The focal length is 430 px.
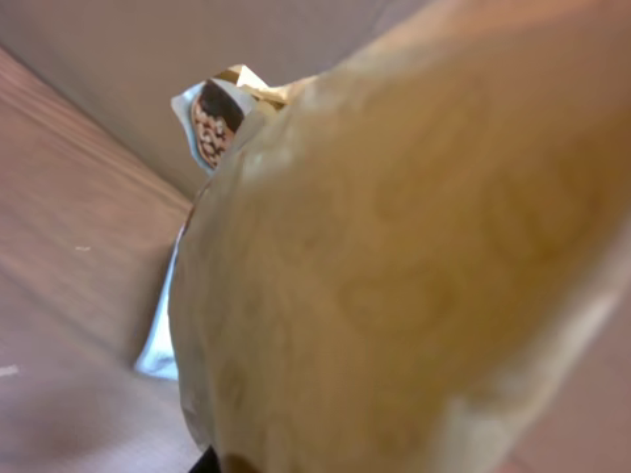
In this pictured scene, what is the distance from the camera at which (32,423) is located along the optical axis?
29.2 cm

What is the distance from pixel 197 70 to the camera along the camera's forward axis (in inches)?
13.93

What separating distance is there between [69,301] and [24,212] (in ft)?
0.29

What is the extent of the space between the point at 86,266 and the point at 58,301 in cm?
3.8

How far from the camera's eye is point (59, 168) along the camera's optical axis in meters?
0.39

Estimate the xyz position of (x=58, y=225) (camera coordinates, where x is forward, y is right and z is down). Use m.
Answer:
(0.365, -0.226, -0.010)

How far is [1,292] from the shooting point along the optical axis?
319mm

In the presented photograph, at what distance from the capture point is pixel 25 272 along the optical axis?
0.33m

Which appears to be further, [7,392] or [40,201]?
[40,201]

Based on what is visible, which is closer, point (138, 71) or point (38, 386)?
point (38, 386)

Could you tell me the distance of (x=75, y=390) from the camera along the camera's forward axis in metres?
0.32

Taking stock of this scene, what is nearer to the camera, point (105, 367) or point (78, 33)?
point (105, 367)

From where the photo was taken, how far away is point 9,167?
0.36 metres

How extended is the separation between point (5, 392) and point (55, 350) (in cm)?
4.1

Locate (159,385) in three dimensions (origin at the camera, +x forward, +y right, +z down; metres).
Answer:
(0.348, -0.129, 0.123)

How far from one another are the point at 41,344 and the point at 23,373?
0.02m

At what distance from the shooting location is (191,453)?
13.27 inches
